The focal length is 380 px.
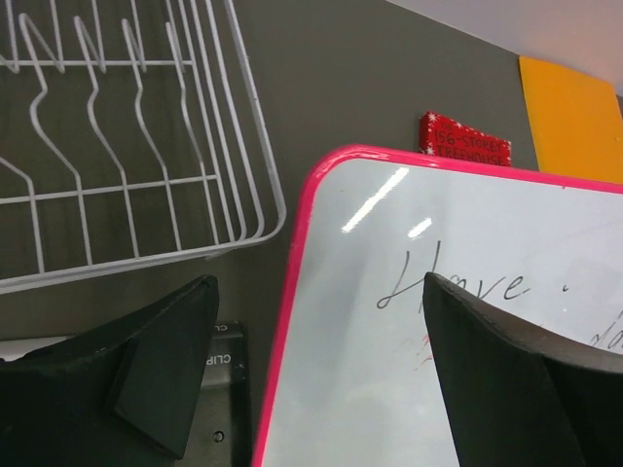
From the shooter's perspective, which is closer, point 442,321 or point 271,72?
point 442,321

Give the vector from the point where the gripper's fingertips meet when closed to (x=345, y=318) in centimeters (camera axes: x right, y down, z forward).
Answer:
(1.5, 2.7, 5.9)

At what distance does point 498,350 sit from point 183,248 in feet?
0.936

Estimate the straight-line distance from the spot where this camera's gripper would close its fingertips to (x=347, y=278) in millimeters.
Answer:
51

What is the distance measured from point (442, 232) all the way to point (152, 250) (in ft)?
0.756

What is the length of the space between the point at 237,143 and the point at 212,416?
0.241 metres

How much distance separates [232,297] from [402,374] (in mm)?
160

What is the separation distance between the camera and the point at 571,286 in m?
0.274

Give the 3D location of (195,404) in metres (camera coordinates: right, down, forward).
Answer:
(-0.040, 0.056, 0.123)

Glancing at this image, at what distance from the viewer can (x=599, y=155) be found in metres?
0.622

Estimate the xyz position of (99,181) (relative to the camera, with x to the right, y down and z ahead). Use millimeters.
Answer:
(-177, -43, 308)

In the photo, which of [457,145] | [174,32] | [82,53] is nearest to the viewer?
[82,53]

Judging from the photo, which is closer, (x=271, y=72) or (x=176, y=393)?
(x=176, y=393)

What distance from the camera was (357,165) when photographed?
17.4 cm

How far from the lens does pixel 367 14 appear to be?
0.483m

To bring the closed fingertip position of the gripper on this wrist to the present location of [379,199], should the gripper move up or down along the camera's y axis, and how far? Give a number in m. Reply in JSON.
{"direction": "up", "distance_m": 0.036}

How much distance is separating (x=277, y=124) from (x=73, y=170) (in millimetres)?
190

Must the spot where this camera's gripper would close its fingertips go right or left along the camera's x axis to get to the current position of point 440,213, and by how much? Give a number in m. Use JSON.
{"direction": "right", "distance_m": 0.065}

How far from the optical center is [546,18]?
0.538m

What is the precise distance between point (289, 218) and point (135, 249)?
0.140m

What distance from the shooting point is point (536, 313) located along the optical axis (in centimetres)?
27.2

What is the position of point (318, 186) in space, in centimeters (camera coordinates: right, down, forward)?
(0.1, -2.1, 17.1)

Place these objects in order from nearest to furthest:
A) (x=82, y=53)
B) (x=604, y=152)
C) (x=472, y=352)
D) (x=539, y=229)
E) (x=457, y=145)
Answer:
(x=472, y=352), (x=539, y=229), (x=82, y=53), (x=457, y=145), (x=604, y=152)

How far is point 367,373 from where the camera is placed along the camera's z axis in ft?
0.763

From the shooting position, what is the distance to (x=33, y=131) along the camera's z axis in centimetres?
29.6

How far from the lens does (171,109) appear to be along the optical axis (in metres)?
0.347

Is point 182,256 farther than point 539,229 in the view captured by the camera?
Yes
